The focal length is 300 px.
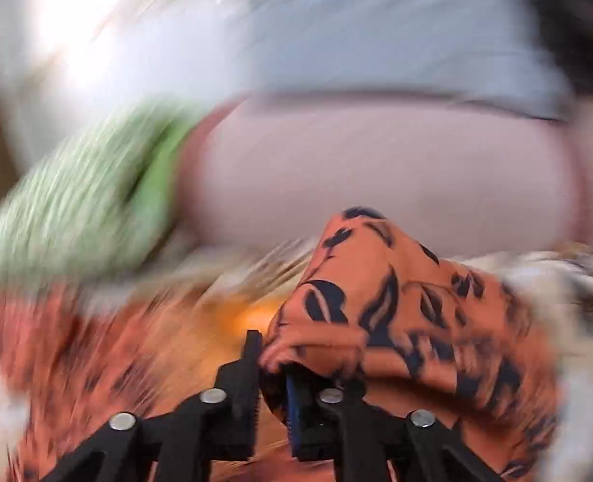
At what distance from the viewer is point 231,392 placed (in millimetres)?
75

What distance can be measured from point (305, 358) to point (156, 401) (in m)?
0.20

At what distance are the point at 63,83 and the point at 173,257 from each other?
0.87 meters

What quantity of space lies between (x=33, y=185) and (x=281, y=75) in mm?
499

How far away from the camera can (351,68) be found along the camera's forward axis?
44.8 cm

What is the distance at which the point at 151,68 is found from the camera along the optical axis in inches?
25.07

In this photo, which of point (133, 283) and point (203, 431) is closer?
point (203, 431)

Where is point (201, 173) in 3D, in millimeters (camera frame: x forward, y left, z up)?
(468, 157, 114)

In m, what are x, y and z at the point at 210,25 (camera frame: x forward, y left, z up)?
(0.555, 0.192, 0.528)

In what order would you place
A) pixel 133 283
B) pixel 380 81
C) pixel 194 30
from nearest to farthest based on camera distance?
1. pixel 133 283
2. pixel 380 81
3. pixel 194 30

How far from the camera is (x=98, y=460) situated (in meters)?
0.04

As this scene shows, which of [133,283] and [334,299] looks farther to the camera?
[133,283]

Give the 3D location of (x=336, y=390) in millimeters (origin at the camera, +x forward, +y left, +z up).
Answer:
(76, -12, -43)

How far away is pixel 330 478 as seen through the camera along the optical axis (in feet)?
0.52

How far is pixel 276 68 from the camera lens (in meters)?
0.48

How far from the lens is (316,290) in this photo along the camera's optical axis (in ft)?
0.33

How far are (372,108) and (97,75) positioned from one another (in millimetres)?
822

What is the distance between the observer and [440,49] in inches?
15.61

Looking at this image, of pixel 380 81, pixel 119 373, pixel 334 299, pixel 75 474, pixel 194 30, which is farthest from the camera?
pixel 194 30

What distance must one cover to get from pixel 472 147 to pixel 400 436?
449 millimetres

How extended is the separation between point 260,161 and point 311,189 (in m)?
0.09

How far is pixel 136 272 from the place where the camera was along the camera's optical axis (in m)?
0.39

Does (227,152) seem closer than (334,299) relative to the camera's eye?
No
